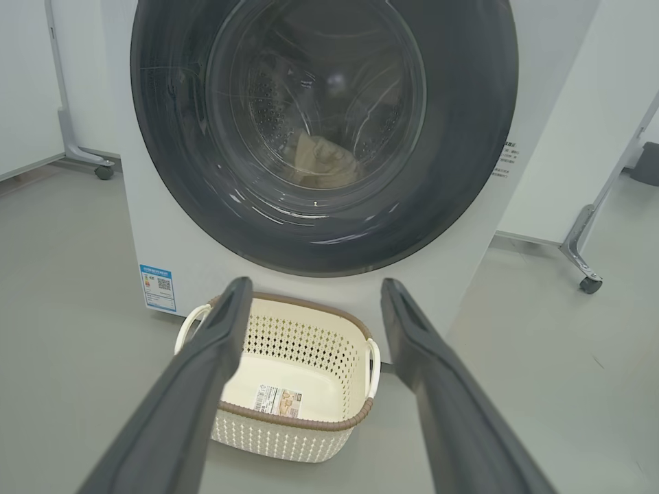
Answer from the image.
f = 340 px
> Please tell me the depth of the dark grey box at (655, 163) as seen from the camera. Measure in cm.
281.7 cm from the camera.
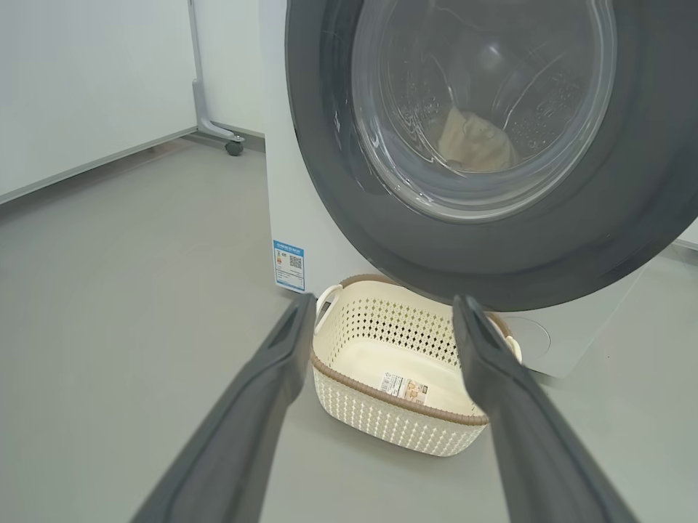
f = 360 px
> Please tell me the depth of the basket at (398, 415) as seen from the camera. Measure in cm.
43.1 cm from the camera.
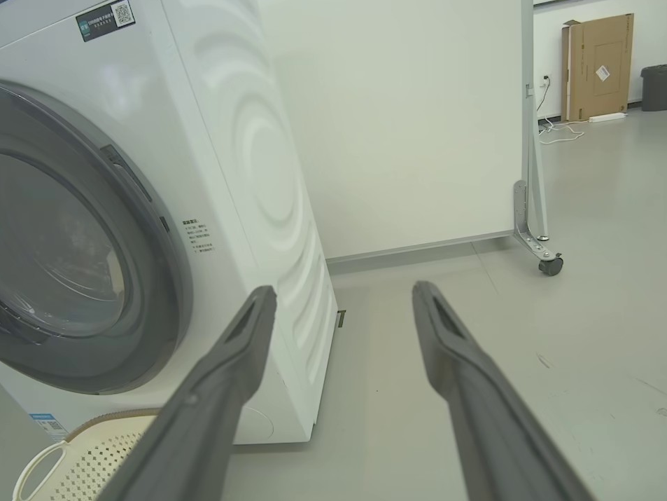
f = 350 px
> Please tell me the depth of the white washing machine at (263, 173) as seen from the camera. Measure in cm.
57.8 cm from the camera.
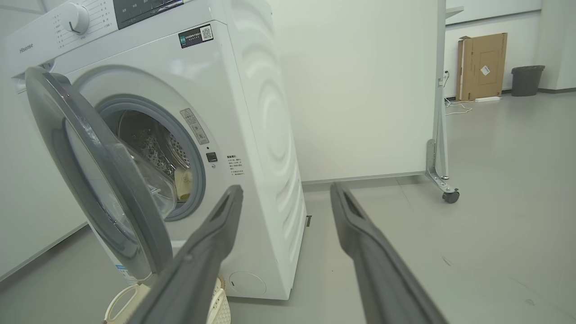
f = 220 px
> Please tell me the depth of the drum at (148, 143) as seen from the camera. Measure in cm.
74.1 cm from the camera.
